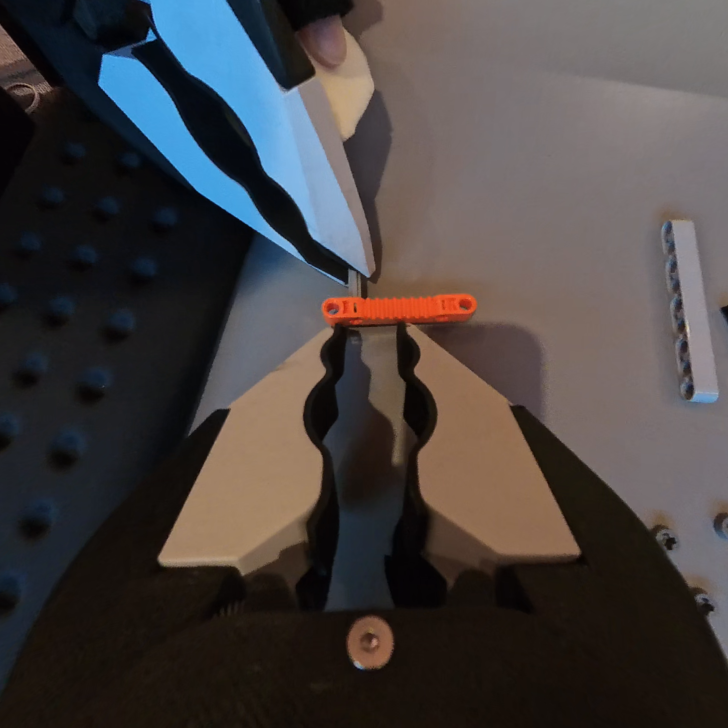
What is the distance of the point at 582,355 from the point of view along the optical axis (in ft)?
0.483

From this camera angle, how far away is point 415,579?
0.435 ft

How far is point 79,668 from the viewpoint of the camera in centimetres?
5.3

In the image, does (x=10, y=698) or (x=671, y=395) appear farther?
(x=671, y=395)

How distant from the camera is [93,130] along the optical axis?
0.548 ft

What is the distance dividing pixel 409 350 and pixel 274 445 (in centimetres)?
5.2

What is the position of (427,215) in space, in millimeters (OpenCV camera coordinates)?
(27, -63, 168)

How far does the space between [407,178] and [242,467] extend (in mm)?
144

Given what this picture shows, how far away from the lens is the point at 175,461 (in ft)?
0.270

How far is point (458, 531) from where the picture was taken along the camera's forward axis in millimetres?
67

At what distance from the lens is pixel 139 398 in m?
0.137

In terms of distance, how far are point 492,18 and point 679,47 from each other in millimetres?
86

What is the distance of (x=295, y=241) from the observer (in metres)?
0.141

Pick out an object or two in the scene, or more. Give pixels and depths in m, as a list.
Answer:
- grey table (546,117): 0.175 m
- axle (357,285): 0.152 m
- grey holed beam (689,319): 0.140 m
- black studded mat (27,350): 0.143 m
- rack (398,310): 0.144 m

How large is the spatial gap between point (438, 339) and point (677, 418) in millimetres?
88

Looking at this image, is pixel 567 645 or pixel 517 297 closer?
pixel 567 645

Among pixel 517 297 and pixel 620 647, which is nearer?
pixel 620 647

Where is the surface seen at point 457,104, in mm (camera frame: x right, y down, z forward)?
(43, -118, 181)
